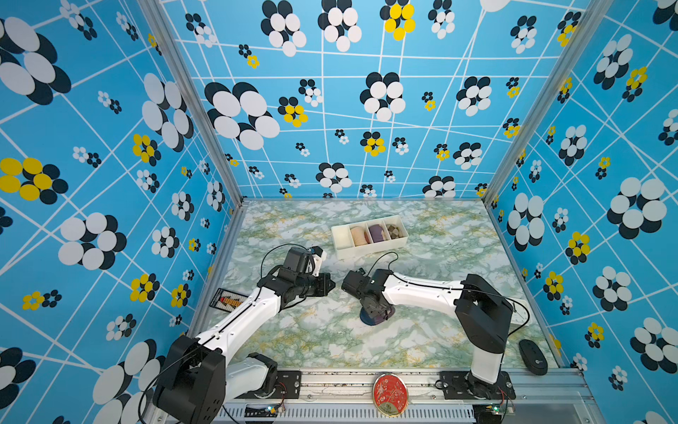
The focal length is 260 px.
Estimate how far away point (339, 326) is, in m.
0.863
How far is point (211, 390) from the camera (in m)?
0.405
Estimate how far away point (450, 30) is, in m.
0.763
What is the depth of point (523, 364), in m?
0.787
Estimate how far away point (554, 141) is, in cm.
87.0
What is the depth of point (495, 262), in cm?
101.1
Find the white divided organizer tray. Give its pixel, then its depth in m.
(356, 235), 1.022 m
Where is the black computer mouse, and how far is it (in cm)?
(533, 357), 77.6 cm
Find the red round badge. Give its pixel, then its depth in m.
(390, 394), 0.706 m
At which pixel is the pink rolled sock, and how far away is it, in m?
(360, 238), 1.017 m
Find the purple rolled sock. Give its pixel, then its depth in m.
(375, 230), 1.048 m
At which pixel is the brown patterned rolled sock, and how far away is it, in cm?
(393, 230), 104.8 cm
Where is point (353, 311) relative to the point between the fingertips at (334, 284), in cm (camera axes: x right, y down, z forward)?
6.4, 10.5, 5.3
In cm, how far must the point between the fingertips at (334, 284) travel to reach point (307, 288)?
14.7
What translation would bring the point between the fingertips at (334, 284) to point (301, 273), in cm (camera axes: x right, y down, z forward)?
-7.9, -6.6, -15.5
